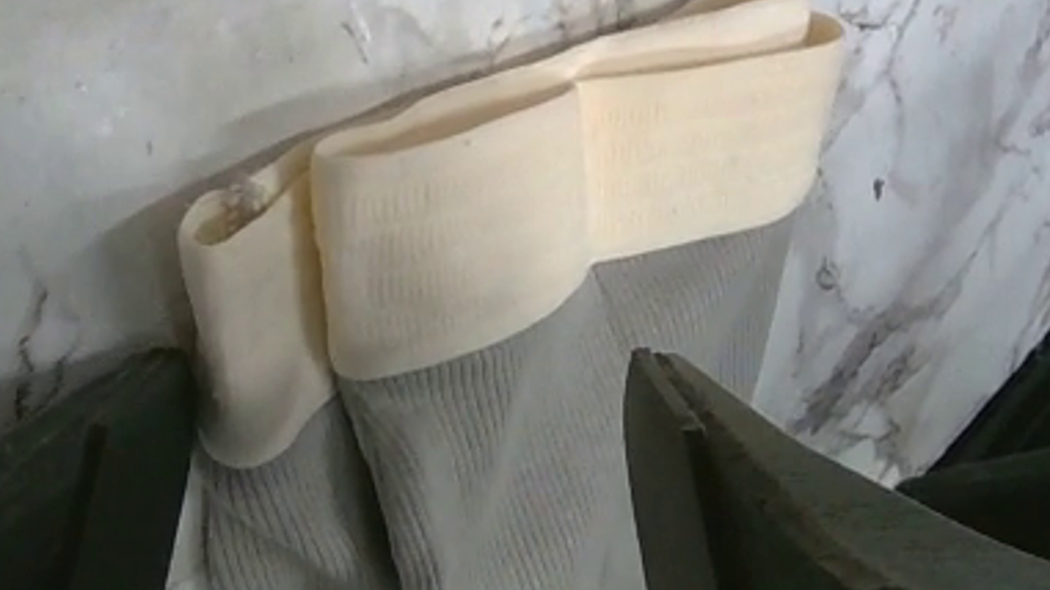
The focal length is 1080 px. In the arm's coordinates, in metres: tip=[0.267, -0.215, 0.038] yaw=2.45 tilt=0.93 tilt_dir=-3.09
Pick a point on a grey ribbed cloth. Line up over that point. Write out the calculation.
Grey ribbed cloth: pixel (464, 492)
Spot straight below the gripper: (325, 344)
Error right in the picture ≈ 0.022 m
Error up in the picture ≈ -0.031 m
Picture right, in the arm's axes = (cos(yaw), sin(yaw)) = (cos(2.45), sin(2.45)) = (-0.770, 0.638)
Picture up, in the arm's axes = (-sin(yaw), cos(yaw)) = (-0.638, -0.770)
Move = error right × picture right + error up × picture up = 0.022 × (-0.770, 0.638) + (-0.031) × (-0.638, -0.770) = (0.003, 0.038) m
Goal = tip + move = (0.267, -0.215) + (0.003, 0.038) = (0.270, -0.177) m
Distance to move = √(0.003² + 0.038²) = 0.038 m
Lined up before moving (within 0.02 m)? 0.038 ≥ 0.02, so no
